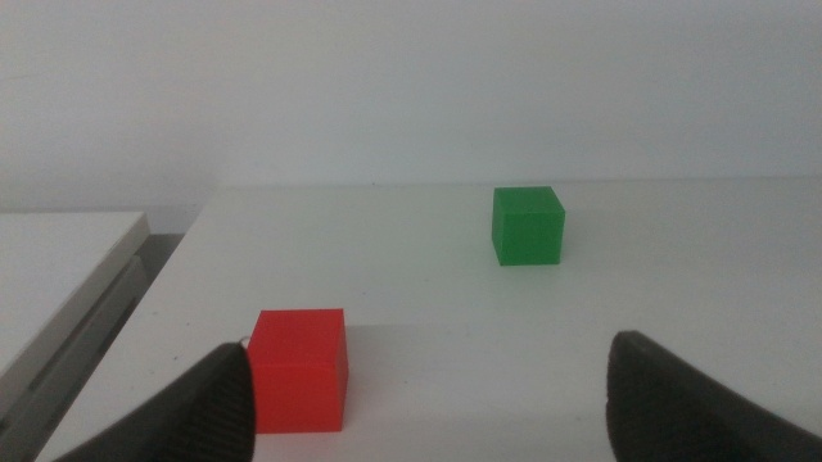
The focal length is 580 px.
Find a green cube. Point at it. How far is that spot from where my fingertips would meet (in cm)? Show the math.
Where the fingertips would meet: at (430, 382), depth ~ 11.9 cm
Green cube: at (527, 225), depth ~ 48.8 cm
Forward = object depth - fingertip depth = 48.8 - 11.9 = 36.9 cm
Right of the fingertips ~ 9.4 cm
Down from the fingertips ~ -3.6 cm
Total distance = sqrt(forward**2 + right**2 + down**2) = sqrt(36.9**2 + 9.4**2 + (-3.6)**2) = 38.2 cm
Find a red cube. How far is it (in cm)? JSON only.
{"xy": [298, 367], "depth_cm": 32.0}
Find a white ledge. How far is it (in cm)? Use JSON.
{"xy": [64, 282], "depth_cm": 48.3}
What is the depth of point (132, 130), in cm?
62.3
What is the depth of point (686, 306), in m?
0.45
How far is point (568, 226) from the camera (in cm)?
57.2
